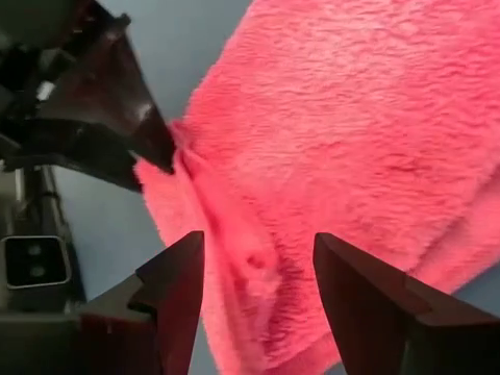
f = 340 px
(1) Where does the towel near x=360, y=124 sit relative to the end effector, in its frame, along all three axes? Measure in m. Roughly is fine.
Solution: 0.04 m to the right, 0.03 m up and 0.04 m forward
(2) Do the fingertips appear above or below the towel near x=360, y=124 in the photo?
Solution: below
